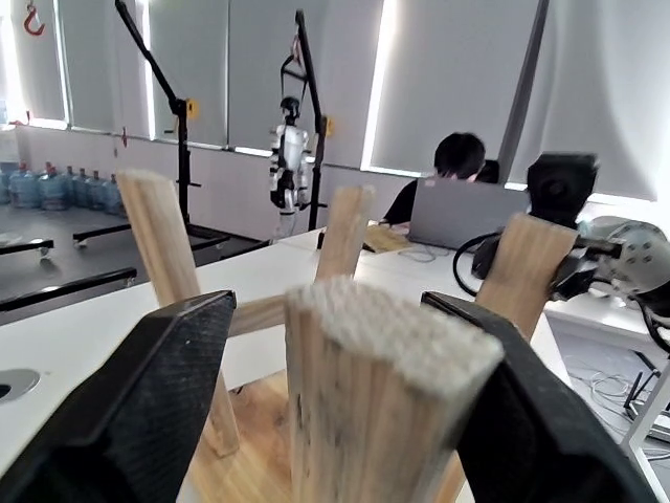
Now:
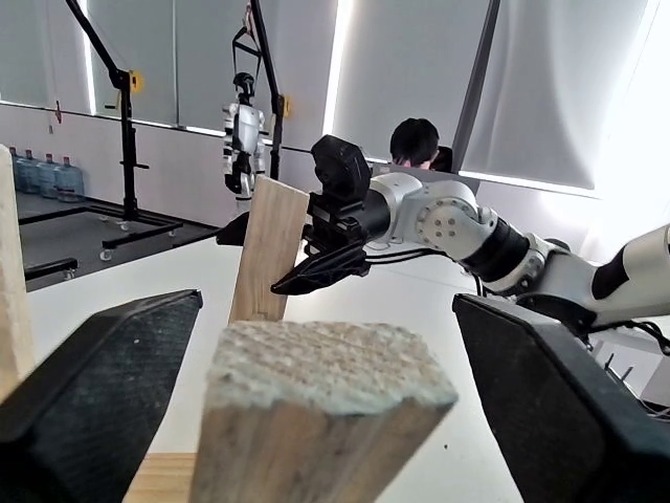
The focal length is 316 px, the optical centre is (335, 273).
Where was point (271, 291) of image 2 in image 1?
moved
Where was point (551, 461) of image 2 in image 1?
on the gripper
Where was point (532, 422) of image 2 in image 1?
on the gripper
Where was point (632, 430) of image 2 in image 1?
on the gripper
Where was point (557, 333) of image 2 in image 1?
on the gripper
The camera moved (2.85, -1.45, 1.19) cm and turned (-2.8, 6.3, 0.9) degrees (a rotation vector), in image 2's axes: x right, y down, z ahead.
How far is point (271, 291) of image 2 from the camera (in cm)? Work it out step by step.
Match in image 1: it moved, so can't triangulate
Depth ~ 24.4 cm
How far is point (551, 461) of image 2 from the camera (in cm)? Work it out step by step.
Match in image 1: it moves with the camera, so can't triangulate
Depth ~ 5.7 cm
